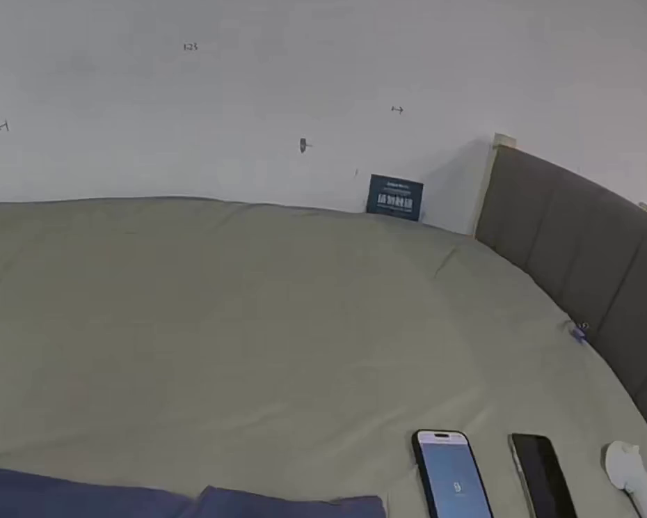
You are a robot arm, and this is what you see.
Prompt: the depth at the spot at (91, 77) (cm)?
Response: 100.6 centimeters

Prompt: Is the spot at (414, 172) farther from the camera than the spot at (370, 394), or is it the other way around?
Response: The spot at (414, 172)

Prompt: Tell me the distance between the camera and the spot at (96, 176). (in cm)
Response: 111.8 centimeters

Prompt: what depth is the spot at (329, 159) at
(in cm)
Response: 122.6 centimeters

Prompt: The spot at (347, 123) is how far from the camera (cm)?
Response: 119.2 centimeters

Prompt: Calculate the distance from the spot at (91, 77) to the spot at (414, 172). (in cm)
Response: 102.0 centimeters

